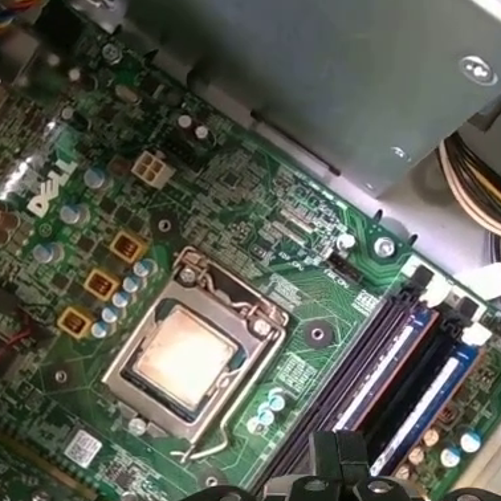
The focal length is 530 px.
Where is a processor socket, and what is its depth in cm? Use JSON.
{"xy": [211, 332], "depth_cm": 20.7}
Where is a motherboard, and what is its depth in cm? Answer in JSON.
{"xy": [153, 305], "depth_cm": 20.7}
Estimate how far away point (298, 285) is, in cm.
20.9
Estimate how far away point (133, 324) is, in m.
0.207
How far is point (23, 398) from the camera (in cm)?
21.4
